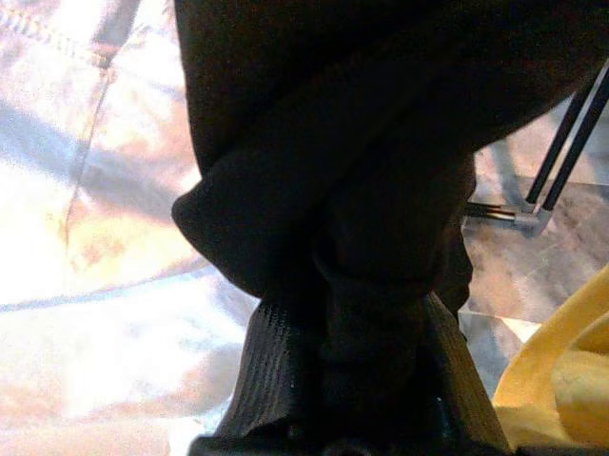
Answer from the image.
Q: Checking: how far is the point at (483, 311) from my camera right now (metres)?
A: That's 0.728 m.
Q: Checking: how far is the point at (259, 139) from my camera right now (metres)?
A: That's 0.057 m.
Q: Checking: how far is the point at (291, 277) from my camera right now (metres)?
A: That's 0.065 m.
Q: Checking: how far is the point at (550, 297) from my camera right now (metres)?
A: That's 0.721 m.
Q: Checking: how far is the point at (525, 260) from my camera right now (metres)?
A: That's 0.754 m.
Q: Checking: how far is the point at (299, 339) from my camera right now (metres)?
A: That's 0.060 m.
